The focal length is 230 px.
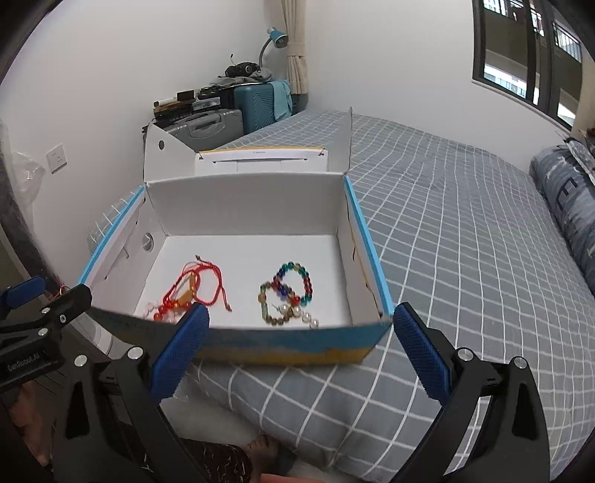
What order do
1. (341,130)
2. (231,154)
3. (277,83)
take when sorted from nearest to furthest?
1. (341,130)
2. (231,154)
3. (277,83)

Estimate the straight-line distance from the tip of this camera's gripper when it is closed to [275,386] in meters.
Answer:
0.156

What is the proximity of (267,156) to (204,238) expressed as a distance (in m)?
0.269

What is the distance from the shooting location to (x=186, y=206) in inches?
13.75

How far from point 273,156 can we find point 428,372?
55.1 centimetres

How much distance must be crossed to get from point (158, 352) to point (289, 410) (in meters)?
0.200

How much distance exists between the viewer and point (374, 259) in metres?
0.210

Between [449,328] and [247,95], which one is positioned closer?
[449,328]

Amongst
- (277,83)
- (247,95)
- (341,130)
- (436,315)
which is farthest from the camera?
(277,83)

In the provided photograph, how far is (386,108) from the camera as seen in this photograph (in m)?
1.071

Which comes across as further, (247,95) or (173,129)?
(247,95)

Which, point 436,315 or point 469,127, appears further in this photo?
point 469,127

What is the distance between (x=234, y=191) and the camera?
0.338m

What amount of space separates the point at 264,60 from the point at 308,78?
13.08 inches

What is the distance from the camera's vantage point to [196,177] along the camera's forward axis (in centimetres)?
31.6

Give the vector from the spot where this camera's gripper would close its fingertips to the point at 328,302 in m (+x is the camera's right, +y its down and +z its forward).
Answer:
(0.032, 0.046, 0.175)

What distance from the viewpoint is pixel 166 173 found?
384mm

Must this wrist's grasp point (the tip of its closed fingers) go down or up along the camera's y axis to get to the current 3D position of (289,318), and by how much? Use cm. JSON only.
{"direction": "down", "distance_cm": 6.3}

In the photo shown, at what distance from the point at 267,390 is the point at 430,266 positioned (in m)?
0.322

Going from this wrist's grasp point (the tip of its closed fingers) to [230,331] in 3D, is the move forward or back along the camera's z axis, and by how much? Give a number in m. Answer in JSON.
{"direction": "forward", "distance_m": 0.032}

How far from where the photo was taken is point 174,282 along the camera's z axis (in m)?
0.316

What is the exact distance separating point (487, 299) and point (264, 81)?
133.6cm

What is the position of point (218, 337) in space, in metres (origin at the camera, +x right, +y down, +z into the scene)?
(-0.073, 0.080, 0.172)

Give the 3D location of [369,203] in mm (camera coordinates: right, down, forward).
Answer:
(154, -91, 519)

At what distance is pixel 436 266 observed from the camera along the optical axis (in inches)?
14.04

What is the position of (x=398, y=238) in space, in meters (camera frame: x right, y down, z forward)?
(0.182, -0.007, 0.417)

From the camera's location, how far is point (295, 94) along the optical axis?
1.160 m
